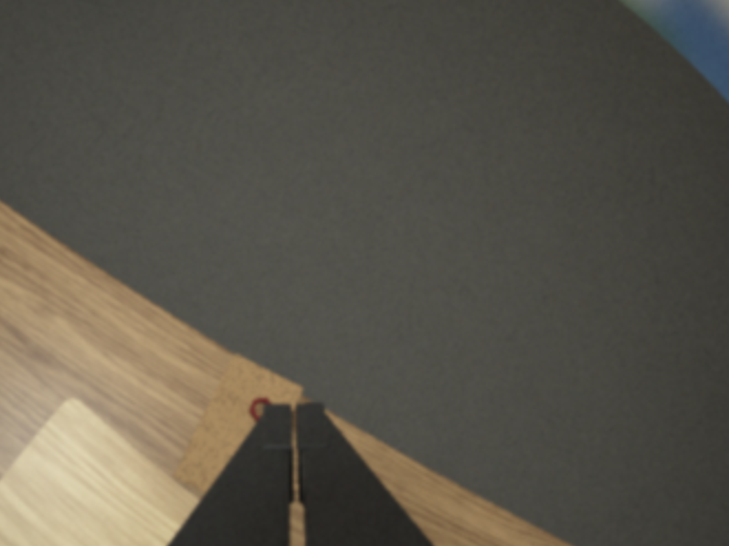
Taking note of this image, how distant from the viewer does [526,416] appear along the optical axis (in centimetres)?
139.9

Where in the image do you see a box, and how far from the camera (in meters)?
[230,418], 0.264 meters

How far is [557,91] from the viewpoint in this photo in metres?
2.208

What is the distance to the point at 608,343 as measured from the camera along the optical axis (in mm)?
1644

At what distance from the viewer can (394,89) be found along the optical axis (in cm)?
177.7

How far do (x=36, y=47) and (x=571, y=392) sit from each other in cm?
216.5

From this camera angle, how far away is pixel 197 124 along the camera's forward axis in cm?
142.0

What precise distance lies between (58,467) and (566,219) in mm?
1873

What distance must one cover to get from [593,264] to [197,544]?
194.3cm

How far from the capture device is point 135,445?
0.915 ft

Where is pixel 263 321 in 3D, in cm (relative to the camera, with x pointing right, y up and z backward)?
(-25.5, -12.3, -123.8)

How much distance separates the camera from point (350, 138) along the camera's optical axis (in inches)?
62.80

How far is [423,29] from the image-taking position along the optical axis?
6.660 ft

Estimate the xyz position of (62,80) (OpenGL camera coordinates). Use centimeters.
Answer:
(-95.9, 65.6, -132.8)
